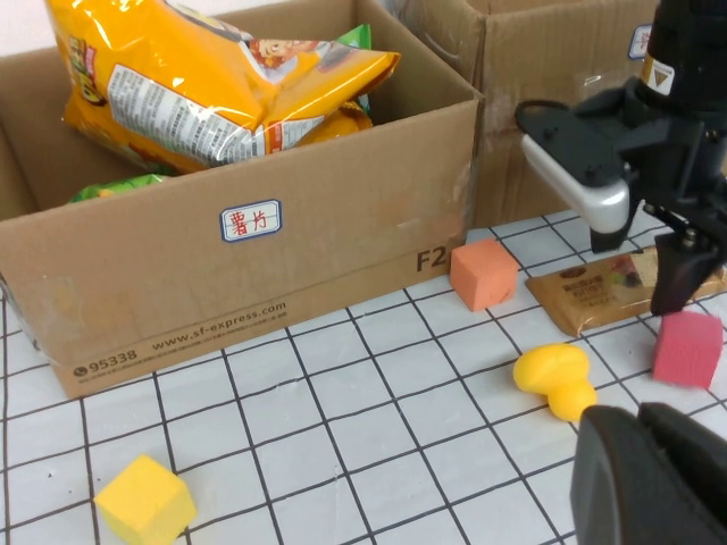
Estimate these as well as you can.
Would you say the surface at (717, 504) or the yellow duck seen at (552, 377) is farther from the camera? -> the yellow duck seen at (552, 377)
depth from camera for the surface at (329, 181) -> 16.9 inches
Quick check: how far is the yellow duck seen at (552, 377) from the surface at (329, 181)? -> 7.3 inches
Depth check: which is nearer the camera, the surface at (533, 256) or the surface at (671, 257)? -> the surface at (671, 257)
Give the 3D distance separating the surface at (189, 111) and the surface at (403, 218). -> 6.8 inches
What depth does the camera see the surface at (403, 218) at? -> 19.0 inches
